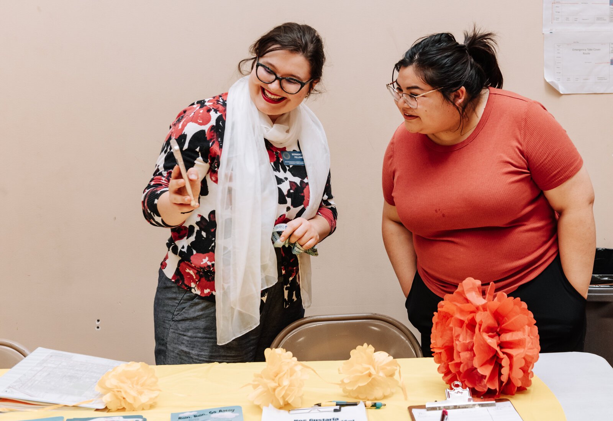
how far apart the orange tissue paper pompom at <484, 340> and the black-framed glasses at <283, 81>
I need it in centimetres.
Approximately 83.7 cm
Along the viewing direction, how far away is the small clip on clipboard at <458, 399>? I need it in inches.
Approximately 59.9 in
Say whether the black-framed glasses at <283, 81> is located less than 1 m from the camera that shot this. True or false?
False
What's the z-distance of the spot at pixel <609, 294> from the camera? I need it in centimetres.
Approximately 240.1 cm
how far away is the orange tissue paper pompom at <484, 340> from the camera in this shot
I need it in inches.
Approximately 58.6 in
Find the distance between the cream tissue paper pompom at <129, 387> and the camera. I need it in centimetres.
Approximately 155.4 cm
